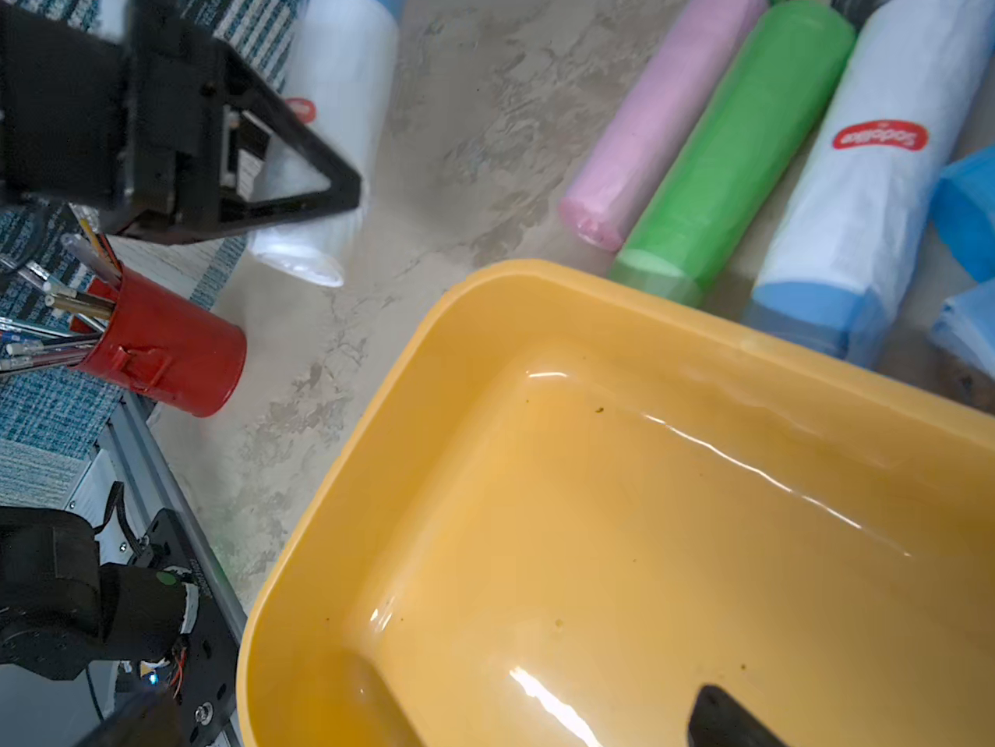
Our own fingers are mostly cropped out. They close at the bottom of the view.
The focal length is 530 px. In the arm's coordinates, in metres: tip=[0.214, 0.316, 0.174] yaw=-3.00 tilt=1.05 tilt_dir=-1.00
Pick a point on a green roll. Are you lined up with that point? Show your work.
Green roll: at (776, 91)
Going straight down, the gripper lands at: (663, 705)
Error right in the picture ≈ 0.095 m
Error up in the picture ≈ 0.227 m
Picture right, in the arm's axes = (cos(yaw), sin(yaw)) = (cos(-3.00), sin(-3.00)) = (-0.990, -0.141)
Picture up, in the arm's axes = (-sin(yaw), cos(yaw)) = (0.141, -0.990)
Move = error right × picture right + error up × picture up = 0.095 × (-0.990, -0.141) + 0.227 × (0.141, -0.990) = (-0.062, -0.238) m
Goal = tip + move = (0.214, 0.316) + (-0.062, -0.238) = (0.152, 0.078) m
Distance to move = √((-0.062)² + (-0.238)²) = 0.246 m
Lined up (within 0.02 m)? 0.246 ≥ 0.02, so no
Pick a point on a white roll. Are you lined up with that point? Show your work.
White roll: at (344, 56)
Going straight down, the gripper lands at: (663, 705)
Error right in the picture ≈ -0.060 m
Error up in the picture ≈ 0.250 m
Picture right, in the arm's axes = (cos(yaw), sin(yaw)) = (cos(-3.00), sin(-3.00)) = (-0.990, -0.141)
Picture up, in the arm's axes = (-sin(yaw), cos(yaw)) = (0.141, -0.990)
Move = error right × picture right + error up × picture up = -0.060 × (-0.990, -0.141) + 0.250 × (0.141, -0.990) = (0.095, -0.239) m
Goal = tip + move = (0.214, 0.316) + (0.095, -0.239) = (0.309, 0.077) m
Distance to move = √(0.095² + (-0.239)²) = 0.257 m
Lined up (within 0.02 m)? 0.257 ≥ 0.02, so no
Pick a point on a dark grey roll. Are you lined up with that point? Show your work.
Dark grey roll: at (854, 4)
Going straight down, the gripper lands at: (663, 705)
Error right in the picture ≈ 0.132 m
Error up in the picture ≈ 0.262 m
Picture right, in the arm's axes = (cos(yaw), sin(yaw)) = (cos(-3.00), sin(-3.00)) = (-0.990, -0.141)
Picture up, in the arm's axes = (-sin(yaw), cos(yaw)) = (0.141, -0.990)
Move = error right × picture right + error up × picture up = 0.132 × (-0.990, -0.141) + 0.262 × (0.141, -0.990) = (-0.094, -0.278) m
Goal = tip + move = (0.214, 0.316) + (-0.094, -0.278) = (0.120, 0.038) m
Distance to move = √((-0.094)² + (-0.278)²) = 0.293 m
Lined up (within 0.02 m)? 0.293 ≥ 0.02, so no
